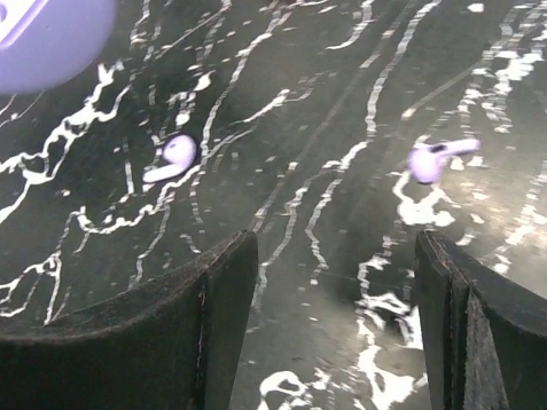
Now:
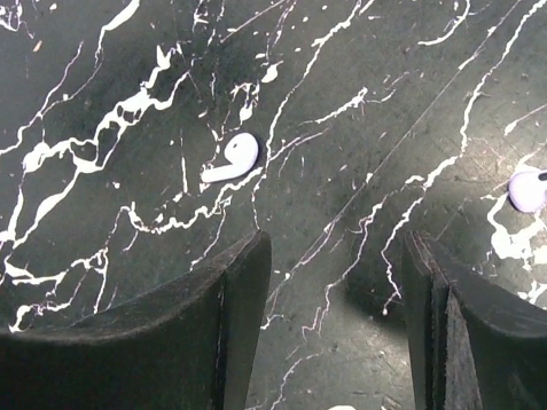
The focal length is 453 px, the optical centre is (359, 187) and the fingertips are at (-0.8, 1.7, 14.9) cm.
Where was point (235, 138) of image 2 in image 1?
[174, 140]
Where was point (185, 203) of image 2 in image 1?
[131, 203]
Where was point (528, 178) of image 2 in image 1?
[422, 153]
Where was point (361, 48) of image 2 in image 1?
[280, 55]
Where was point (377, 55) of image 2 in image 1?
[294, 60]
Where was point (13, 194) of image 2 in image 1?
out of view
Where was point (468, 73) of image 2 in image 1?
[370, 70]
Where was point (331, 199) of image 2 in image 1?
[262, 188]
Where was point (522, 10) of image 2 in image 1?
[410, 16]
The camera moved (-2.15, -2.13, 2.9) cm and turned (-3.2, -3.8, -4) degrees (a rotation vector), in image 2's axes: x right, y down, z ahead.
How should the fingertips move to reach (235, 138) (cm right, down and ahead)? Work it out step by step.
In image 1: (174, 140)
Lens distortion: small
With the camera's turn undone = (174, 140) rotated by (3.2, 3.8, 4) degrees = (211, 104)
Parallax in y = 104 − 138 = -34 px
Pixels from centre = 104 − 187 = -83 px
Depth = (focal length × move down − pixels from centre × move ahead) ÷ parallax = (453 × (-2.13) − (-83) × 2.9) ÷ (-34) = (-964.89 − (-240.7)) ÷ (-34) = -724.19 ÷ (-34) = 21.3 cm
Right of the camera = (x − centre x) × depth ÷ focal length = (235 − 359) × 21.3 ÷ 453 = -5.8 cm
Down from the camera = (y − centre y) × depth ÷ focal length = (138 − 187) × 21.3 ÷ 453 = -2.3 cm
From the fingertips = (right, down, depth) − fingertips = (-5.8, -2.3, 21.3) − (-0.8, 1.7, 14.9) = (-5.0, -4.0, 6.4) cm
Between the fingers? no
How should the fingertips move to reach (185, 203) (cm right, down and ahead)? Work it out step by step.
In image 1: (131, 203)
Lens distortion: small
With the camera's turn undone = (131, 203) rotated by (3.2, 3.8, 4) degrees = (168, 163)
Parallax in y = 163 − 203 = -40 px
Pixels from centre = 163 − 187 = -24 px
Depth = (focal length × move down − pixels from centre × move ahead) ÷ parallax = (453 × (-2.13) − (-24) × 2.9) ÷ (-40) = (-964.89 − (-69.6)) ÷ (-40) = -895.29 ÷ (-40) = 22.4 cm
Right of the camera = (x − centre x) × depth ÷ focal length = (185 − 359) × 22.4 ÷ 453 = -8.6 cm
Down from the camera = (y − centre y) × depth ÷ focal length = (203 − 187) × 22.4 ÷ 453 = 0.8 cm
From the fingertips = (right, down, depth) − fingertips = (-8.6, 0.8, 22.4) − (-0.8, 1.7, 14.9) = (-7.8, -0.9, 7.5) cm
Between the fingers? no
